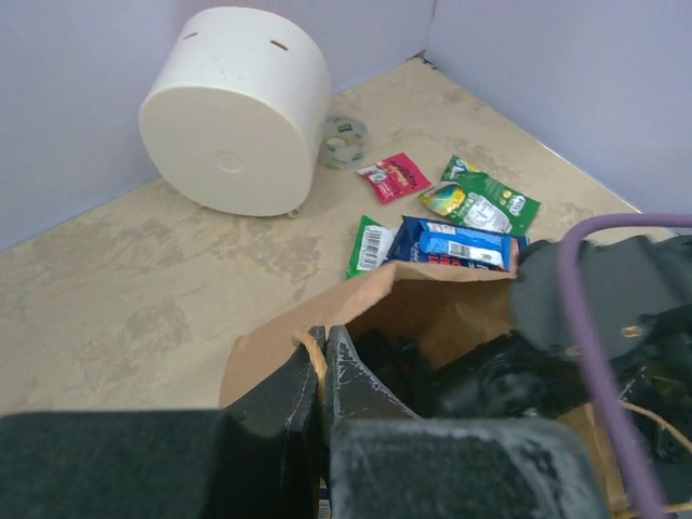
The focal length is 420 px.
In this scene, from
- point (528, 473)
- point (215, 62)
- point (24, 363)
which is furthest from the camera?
point (24, 363)

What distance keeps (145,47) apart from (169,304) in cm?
35.7

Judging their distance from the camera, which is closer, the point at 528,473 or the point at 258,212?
the point at 528,473

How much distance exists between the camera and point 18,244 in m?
0.628

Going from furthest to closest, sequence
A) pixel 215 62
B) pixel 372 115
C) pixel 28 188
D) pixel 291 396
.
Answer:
pixel 372 115
pixel 28 188
pixel 215 62
pixel 291 396

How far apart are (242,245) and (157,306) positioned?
150mm

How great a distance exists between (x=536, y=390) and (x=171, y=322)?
1.611 feet

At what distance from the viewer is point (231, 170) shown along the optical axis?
0.574 metres

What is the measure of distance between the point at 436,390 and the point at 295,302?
375mm

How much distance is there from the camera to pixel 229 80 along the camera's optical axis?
18.55 inches

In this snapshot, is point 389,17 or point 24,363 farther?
point 389,17

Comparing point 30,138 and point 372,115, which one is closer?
point 30,138

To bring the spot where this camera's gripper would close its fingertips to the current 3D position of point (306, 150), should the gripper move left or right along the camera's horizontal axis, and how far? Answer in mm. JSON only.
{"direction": "left", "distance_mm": 48}

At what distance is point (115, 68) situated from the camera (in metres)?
0.566

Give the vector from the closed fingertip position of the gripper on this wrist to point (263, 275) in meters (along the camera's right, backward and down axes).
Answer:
(-0.122, -0.474, -0.007)

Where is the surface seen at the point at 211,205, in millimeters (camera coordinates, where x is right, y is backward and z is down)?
(-217, -650, -89)

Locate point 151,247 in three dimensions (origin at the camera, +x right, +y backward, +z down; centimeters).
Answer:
(-30.4, -63.8, -2.5)

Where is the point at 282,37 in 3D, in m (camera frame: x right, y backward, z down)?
(-0.088, -0.537, -0.291)

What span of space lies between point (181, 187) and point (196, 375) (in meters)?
0.275

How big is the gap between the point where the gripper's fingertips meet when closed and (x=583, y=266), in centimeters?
11.6

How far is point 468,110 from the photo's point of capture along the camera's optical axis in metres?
0.857

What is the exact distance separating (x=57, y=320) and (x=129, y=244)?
14.2cm

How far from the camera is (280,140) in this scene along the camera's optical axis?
0.516 m

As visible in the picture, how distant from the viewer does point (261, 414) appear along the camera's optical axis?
7.4 cm

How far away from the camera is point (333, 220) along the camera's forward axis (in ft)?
2.244

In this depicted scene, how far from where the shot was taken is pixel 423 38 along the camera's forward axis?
0.947 meters

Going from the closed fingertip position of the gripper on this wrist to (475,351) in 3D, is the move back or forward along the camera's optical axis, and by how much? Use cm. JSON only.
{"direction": "forward", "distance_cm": 10.8}
